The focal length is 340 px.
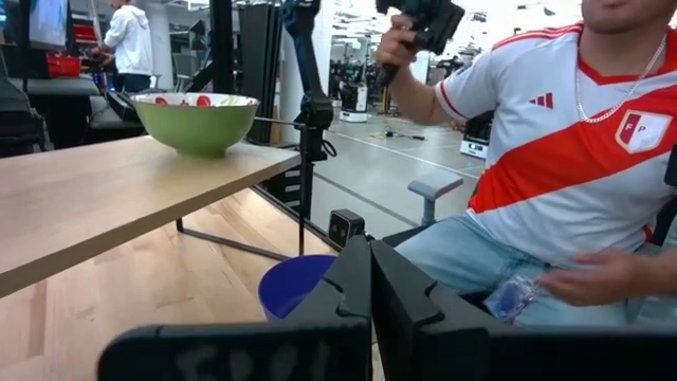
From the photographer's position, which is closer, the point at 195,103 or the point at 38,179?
the point at 38,179

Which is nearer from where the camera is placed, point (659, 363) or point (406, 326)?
point (659, 363)

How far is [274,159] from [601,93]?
451 millimetres

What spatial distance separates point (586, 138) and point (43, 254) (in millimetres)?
592

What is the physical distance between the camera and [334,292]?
6.9 cm

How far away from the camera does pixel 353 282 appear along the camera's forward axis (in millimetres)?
74

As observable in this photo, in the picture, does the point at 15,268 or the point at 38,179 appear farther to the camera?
the point at 38,179

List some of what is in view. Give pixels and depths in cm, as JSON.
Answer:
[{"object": "blue bowl", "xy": [291, 288], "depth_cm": 33.9}, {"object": "red-and-white shirt", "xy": [572, 138], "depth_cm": 48.5}]

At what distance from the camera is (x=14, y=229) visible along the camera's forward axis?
0.20 meters

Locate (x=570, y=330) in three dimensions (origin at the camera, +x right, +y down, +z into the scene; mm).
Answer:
(25, 15, 37)

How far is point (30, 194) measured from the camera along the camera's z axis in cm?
24.6

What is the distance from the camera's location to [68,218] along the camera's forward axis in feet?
0.72

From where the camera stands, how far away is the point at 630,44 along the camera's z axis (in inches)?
17.30

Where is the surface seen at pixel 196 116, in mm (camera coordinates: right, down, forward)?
(-139, -74, 325)

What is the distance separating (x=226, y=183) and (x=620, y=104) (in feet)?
1.67

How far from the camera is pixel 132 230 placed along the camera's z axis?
0.717 ft

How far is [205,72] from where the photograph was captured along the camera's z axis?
734 mm

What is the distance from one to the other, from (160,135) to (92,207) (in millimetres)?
130
